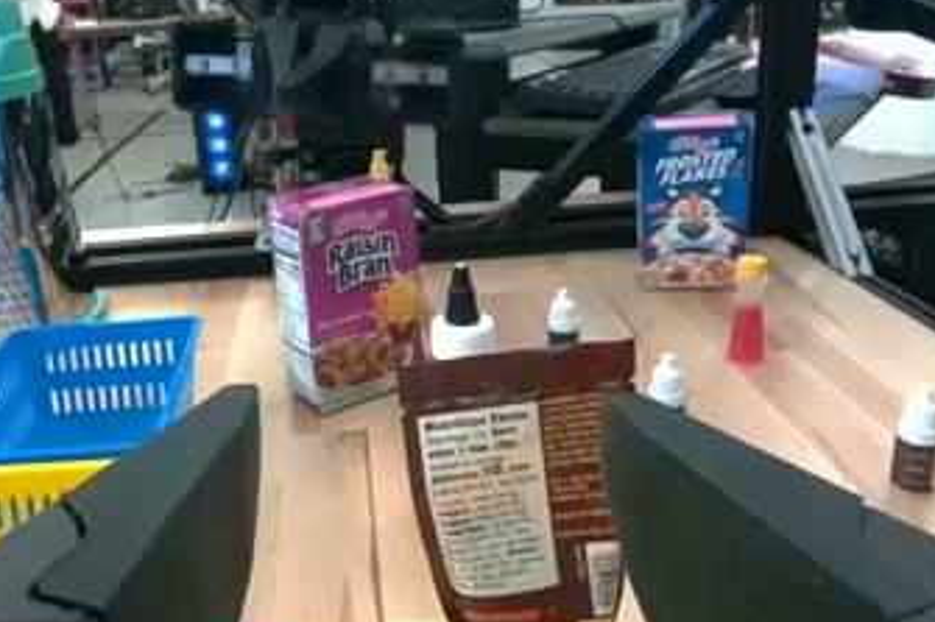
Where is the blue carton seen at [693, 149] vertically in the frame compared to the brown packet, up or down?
up
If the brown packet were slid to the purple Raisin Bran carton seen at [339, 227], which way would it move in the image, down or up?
up
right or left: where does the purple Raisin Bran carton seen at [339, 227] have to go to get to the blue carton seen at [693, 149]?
right
